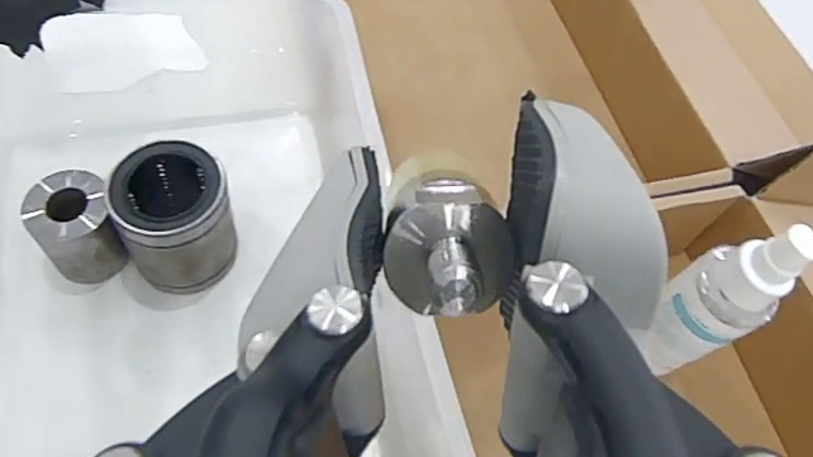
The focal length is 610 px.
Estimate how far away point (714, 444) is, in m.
0.08
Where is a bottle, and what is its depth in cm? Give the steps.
Location: (727, 289)
Edges: (708, 251), (748, 331)
Span in pixels = √((748 − 708)² + (331 − 251)²) = 89 px
Actual span ≈ 4.0 cm
Distance from the camera = focal length × actual span ÷ span in pixels = 610 × 4.0 ÷ 89 = 27.4 cm
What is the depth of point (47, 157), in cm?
34.1
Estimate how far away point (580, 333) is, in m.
0.08
